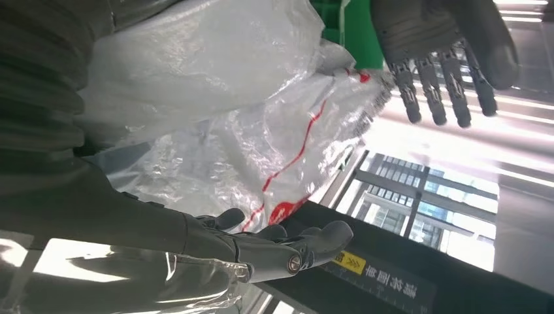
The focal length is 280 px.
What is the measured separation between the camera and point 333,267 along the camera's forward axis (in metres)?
0.361

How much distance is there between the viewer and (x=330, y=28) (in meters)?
0.427

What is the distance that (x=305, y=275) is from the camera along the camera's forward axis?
1.180 ft
